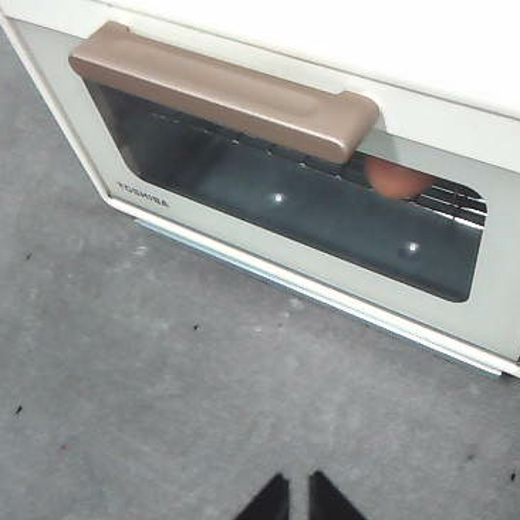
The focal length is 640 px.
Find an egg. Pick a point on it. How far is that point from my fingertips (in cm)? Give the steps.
Where the fingertips would meet: at (300, 492), depth ~ 12.3 cm
Egg: at (395, 181), depth ~ 29.6 cm
Forward = object depth - fingertip depth = 29.6 - 12.3 = 17.3 cm
Right of the fingertips ~ 4.5 cm
Down from the fingertips ~ -10.3 cm
Total distance = sqrt(forward**2 + right**2 + down**2) = sqrt(17.3**2 + 4.5**2 + (-10.3)**2) = 20.6 cm
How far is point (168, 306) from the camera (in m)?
0.428
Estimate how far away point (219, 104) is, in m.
0.247
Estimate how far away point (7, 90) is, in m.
0.552
